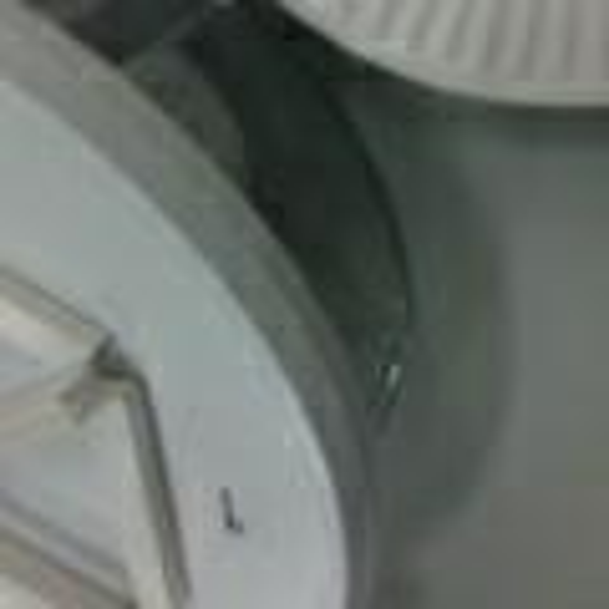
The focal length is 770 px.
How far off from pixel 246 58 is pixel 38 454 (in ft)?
0.405

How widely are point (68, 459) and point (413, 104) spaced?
13.6 centimetres

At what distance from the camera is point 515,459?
0.268 m

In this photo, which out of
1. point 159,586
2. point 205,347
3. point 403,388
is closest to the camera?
point 205,347

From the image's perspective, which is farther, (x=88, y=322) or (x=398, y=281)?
(x=398, y=281)

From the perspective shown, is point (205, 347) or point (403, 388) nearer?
point (205, 347)

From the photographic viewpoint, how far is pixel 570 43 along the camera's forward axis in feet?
0.602

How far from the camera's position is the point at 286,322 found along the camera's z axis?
0.509 ft

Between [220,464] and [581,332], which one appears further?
[581,332]

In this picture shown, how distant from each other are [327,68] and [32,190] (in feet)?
0.325

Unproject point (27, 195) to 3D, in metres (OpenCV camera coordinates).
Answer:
(-0.061, -0.027, 0.158)

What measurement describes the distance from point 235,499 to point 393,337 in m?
0.091

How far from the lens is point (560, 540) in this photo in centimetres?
27.7

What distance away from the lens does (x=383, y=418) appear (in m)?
0.278

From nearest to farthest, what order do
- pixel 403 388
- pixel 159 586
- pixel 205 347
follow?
pixel 205 347 < pixel 159 586 < pixel 403 388

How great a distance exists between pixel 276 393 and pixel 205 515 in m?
0.055

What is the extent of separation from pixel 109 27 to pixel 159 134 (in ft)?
0.171

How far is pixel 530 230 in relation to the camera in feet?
0.738

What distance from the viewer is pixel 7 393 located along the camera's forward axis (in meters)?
0.178

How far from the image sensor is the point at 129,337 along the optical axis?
0.562 feet

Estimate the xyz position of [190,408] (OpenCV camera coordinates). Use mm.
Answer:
(-32, 18, 176)

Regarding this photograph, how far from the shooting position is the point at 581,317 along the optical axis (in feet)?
0.763

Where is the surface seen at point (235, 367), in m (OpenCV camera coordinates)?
(-0.020, 0.008, 0.161)
